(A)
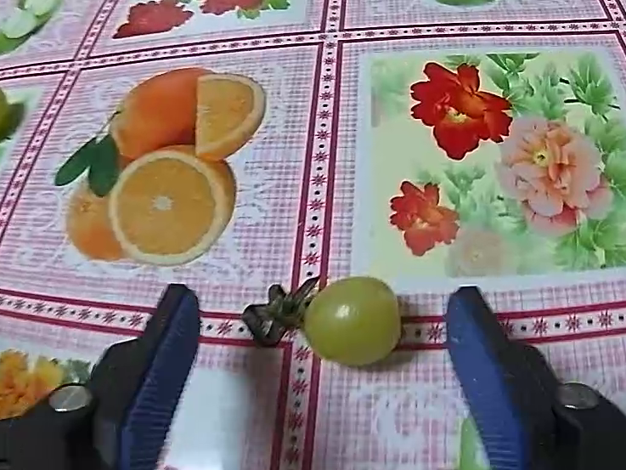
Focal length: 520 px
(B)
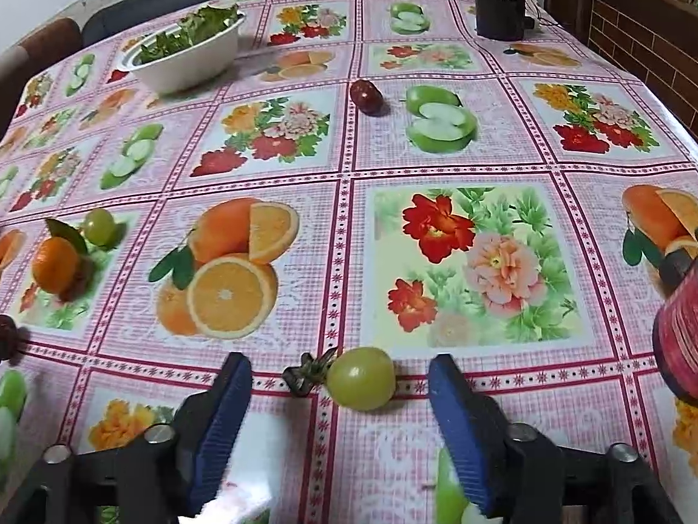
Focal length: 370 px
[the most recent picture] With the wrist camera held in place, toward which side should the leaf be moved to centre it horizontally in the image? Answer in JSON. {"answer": "right"}
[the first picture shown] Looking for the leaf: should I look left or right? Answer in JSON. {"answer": "left"}
